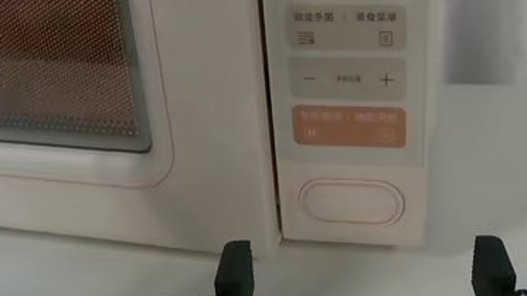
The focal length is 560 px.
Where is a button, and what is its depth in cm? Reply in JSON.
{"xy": [351, 198], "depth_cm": 30.6}
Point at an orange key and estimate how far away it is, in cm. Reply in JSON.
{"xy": [349, 125], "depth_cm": 29.0}
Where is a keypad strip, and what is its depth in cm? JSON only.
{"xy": [340, 10], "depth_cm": 26.8}
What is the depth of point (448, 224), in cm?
35.2
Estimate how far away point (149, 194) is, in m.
0.327
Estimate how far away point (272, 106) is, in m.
0.292
